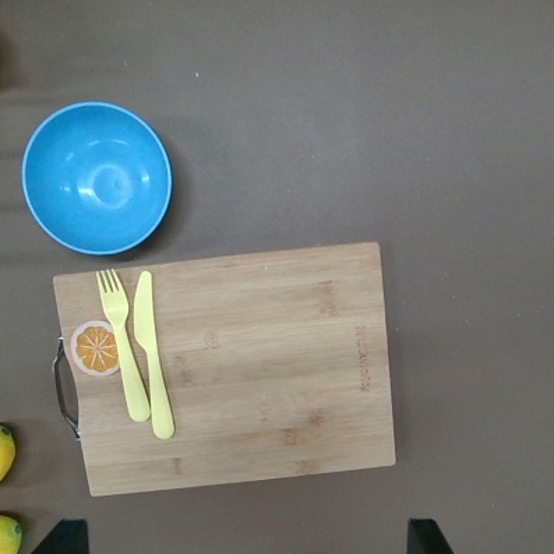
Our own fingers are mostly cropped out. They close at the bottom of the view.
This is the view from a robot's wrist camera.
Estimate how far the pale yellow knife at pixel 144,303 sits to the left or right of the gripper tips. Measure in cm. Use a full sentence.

To line the gripper up with the pale yellow knife at pixel 144,303, it needs to move 13.0 cm to the left.

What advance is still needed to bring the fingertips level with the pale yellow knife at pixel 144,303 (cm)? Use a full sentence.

Along the tool axis, the pale yellow knife at pixel 144,303 sits beyond the tool tip by 38.3 cm.

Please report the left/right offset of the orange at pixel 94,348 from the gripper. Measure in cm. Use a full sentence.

Laterally, the orange at pixel 94,348 lies away from the gripper tips by 18.2 cm to the left.

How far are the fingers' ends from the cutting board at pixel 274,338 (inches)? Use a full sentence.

From the end effector fingertips to the cutting board at pixel 274,338 it is 15.4 in.

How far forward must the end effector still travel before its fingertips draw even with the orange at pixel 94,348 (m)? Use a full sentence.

Projected onto the approach axis, the distance from the fingertips to the orange at pixel 94,348 comes to 0.384 m.

